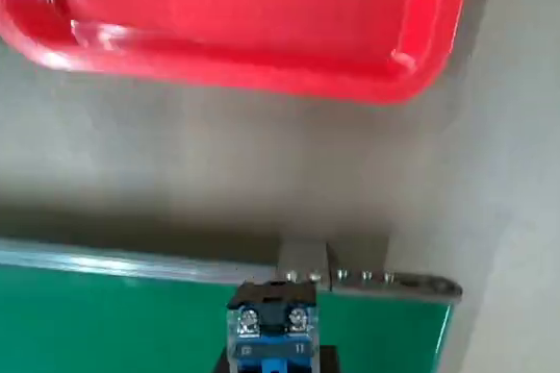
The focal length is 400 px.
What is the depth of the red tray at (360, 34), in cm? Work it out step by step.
Physical size: about 25.3 cm
Edge pixels: (2, 35), (453, 35)
Size in the image = 453 - 2 = 451 px
Distance from the camera = focal length * physical size / size in the image = 400 * 25.3 / 451 = 22.4 cm
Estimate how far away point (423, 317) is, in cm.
24.9
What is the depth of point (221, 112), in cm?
27.1
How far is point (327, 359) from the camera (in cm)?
13.4
